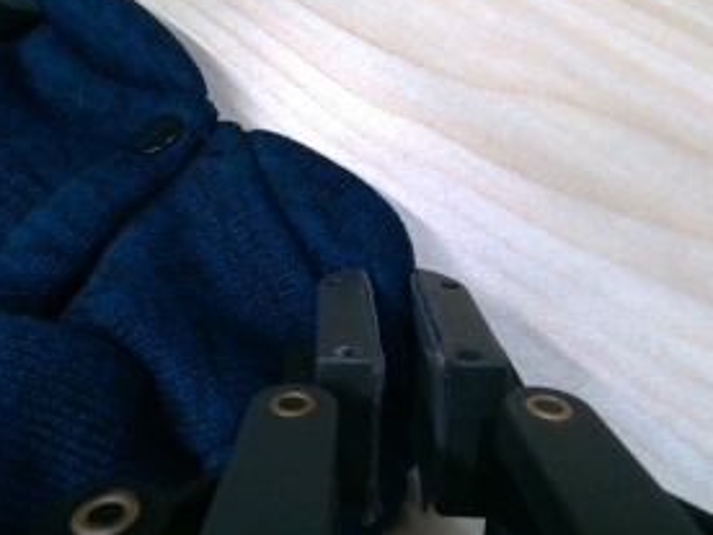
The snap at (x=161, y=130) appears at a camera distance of 4.0 inches.
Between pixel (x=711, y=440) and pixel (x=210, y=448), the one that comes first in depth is pixel (x=210, y=448).
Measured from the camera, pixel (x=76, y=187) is 3.5 inches away.
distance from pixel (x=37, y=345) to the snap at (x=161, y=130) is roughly 1.9 inches
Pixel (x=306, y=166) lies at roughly 4.1 inches from the camera.
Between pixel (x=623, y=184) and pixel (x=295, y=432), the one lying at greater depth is pixel (x=623, y=184).
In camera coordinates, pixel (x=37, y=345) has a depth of 2.8 inches.
